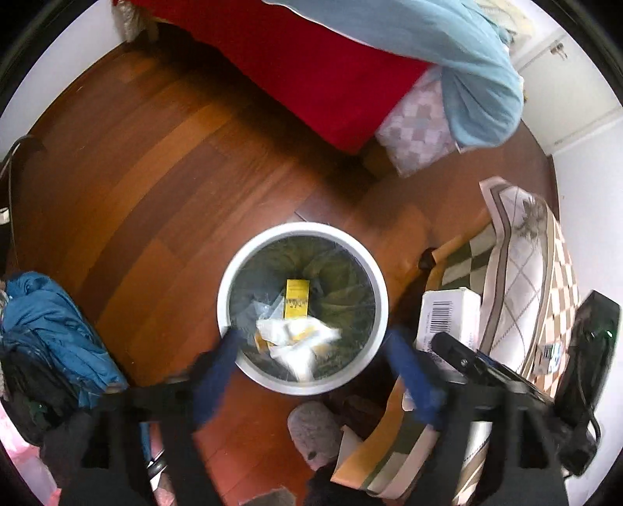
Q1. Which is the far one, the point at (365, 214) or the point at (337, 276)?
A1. The point at (365, 214) lies farther out.

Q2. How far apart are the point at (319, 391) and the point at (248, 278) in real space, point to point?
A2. It's about 210 millimetres.

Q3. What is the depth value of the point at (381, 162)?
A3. Its depth is about 615 millimetres.

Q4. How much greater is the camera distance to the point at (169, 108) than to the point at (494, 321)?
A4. Around 284 millimetres deeper.

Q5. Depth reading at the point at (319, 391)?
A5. Its depth is about 309 millimetres.

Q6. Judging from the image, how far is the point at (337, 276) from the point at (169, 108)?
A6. ~769 millimetres

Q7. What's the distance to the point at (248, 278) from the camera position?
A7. I'd say 383 millimetres.

